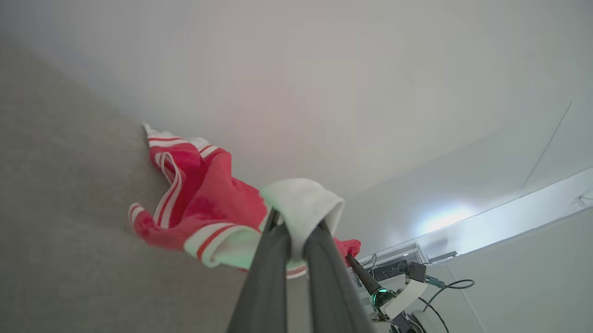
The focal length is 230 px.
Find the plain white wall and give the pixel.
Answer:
(324, 70)

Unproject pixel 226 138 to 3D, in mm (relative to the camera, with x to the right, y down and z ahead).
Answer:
(-155, -77, 489)

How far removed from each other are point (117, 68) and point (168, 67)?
0.252 feet

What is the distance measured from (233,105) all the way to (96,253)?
33.1 centimetres

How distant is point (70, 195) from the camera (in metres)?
0.17

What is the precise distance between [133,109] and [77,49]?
0.367 feet

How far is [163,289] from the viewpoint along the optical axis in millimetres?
202

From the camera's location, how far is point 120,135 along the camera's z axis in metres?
0.25

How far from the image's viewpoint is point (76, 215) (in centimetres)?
16.9

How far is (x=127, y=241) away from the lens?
7.65 inches

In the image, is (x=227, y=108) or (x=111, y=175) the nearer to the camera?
(x=111, y=175)

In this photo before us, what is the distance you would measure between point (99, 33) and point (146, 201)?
0.27 metres

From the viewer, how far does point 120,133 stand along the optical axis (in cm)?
24.9

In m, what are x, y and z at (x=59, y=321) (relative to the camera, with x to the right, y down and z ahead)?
(-0.150, 0.092, 0.131)

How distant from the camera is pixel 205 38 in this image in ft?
1.13

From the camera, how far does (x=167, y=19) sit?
0.32 metres

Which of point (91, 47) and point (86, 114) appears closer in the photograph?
point (86, 114)

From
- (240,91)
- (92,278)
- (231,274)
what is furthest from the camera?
(240,91)
